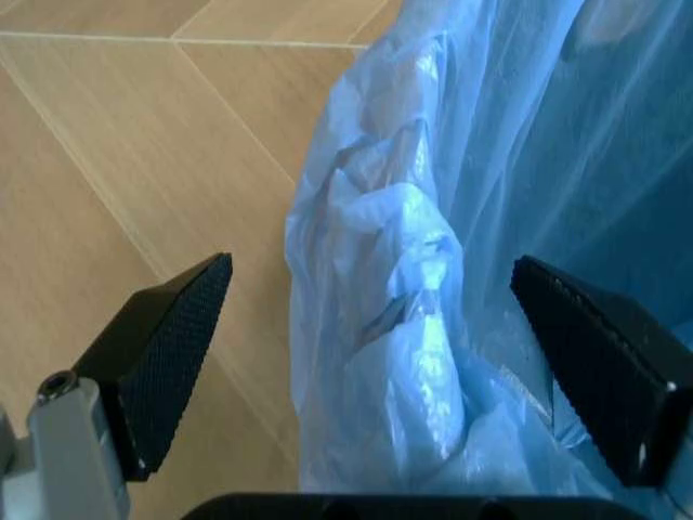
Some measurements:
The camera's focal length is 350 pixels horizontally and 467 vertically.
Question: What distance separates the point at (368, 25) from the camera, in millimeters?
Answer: 408mm

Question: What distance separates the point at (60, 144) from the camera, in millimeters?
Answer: 324mm

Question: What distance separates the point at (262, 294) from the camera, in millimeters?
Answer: 309mm

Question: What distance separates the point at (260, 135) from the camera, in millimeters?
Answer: 351mm

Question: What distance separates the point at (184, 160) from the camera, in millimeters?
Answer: 335mm

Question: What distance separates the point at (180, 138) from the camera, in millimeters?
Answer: 342mm

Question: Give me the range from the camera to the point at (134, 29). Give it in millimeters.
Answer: 374mm

